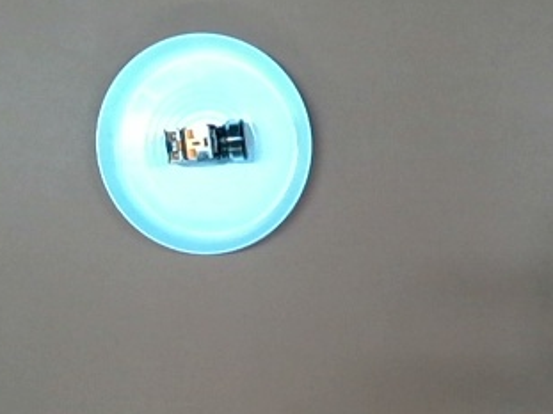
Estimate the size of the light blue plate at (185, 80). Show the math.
True span ≈ 18.5 cm
Edges: (204, 34), (204, 253)
Span in pixels = 253 - 34 = 219 px
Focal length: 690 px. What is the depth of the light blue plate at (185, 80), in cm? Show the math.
Distance from the camera = focal length * true span / span in pixels = 690 * 18.5 / 219 = 58.3 cm
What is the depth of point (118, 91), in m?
0.588
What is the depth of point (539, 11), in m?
0.586
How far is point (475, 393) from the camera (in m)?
0.646
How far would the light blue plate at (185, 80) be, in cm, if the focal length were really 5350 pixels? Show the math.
Distance from the camera = focal length * true span / span in pixels = 5350 * 18.5 / 219 = 451.9 cm
